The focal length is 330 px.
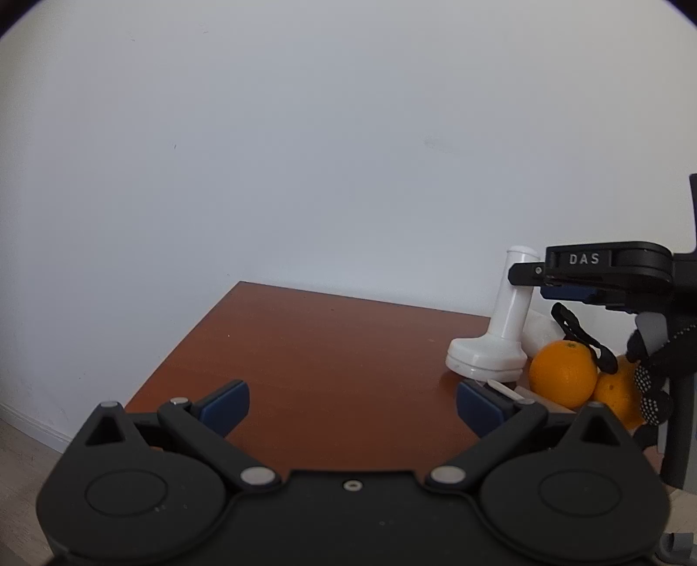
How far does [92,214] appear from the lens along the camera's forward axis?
0.389 m

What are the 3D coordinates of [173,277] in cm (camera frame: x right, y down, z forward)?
(-28.1, -3.3, 43.8)

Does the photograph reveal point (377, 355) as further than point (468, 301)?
No

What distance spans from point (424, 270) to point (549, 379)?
29.2 cm

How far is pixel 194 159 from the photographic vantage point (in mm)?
402

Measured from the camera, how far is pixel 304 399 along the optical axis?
0.214m

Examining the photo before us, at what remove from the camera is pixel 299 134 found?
0.416m

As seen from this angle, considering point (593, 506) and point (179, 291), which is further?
point (179, 291)

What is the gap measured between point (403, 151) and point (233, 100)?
0.269 metres

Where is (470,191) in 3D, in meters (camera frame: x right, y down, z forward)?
(0.182, -0.170, 0.465)

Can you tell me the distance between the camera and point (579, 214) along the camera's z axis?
1.628ft

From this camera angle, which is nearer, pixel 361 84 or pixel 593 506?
pixel 593 506

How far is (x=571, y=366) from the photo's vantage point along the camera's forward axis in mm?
214

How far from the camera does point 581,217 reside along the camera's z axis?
0.498m

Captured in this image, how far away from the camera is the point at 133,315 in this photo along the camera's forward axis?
439 mm

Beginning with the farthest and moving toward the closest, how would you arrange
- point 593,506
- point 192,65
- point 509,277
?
point 192,65 → point 509,277 → point 593,506

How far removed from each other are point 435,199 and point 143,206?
1.491 ft

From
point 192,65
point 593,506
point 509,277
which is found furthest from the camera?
point 192,65

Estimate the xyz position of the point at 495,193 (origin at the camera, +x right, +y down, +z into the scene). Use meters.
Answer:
(0.228, -0.172, 0.470)

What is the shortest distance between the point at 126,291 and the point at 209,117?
1.001 ft

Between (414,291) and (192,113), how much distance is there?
44.9 cm

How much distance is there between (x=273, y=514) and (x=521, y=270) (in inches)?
10.51

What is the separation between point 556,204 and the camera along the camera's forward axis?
48.6 centimetres
